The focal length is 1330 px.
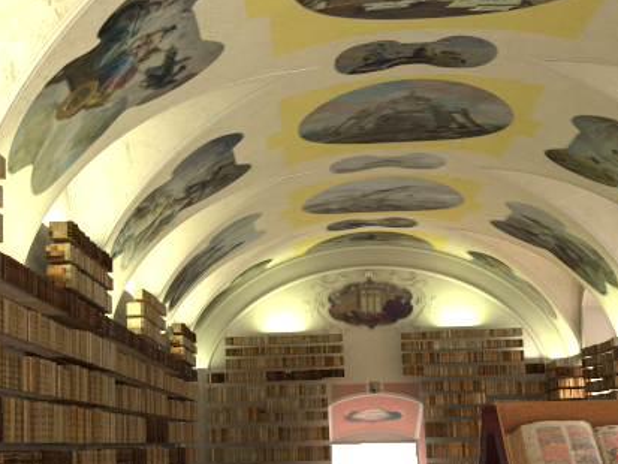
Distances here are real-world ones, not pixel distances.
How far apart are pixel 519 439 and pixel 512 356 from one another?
30.4 m

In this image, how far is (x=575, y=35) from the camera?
18.8 metres

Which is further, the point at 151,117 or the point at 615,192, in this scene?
the point at 615,192

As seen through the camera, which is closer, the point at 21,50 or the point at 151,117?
the point at 21,50

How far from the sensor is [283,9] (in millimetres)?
17102

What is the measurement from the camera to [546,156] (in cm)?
2561

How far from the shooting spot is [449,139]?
26.0 meters

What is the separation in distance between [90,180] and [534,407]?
13917mm

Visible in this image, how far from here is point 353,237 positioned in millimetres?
38198

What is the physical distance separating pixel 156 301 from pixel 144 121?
938 centimetres

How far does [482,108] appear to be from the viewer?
23.4m

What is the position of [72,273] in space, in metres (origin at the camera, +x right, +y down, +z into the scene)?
(-3.22, 0.56, 17.89)

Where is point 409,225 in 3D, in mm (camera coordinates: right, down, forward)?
(2656, -192, 36152)

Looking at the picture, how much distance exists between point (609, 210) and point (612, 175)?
4.16 m

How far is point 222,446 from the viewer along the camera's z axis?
127 feet

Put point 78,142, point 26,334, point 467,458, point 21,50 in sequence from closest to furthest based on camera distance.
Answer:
point 21,50 < point 26,334 < point 78,142 < point 467,458

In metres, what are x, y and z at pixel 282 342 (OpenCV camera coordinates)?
(-0.80, 3.16, 38.49)

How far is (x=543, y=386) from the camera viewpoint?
38273 millimetres

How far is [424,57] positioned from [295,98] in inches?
91.0

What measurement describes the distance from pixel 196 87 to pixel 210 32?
2.04 m

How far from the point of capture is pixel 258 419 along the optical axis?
1501 inches

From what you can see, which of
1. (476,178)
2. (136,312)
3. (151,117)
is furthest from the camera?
(476,178)

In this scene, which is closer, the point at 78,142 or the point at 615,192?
the point at 78,142
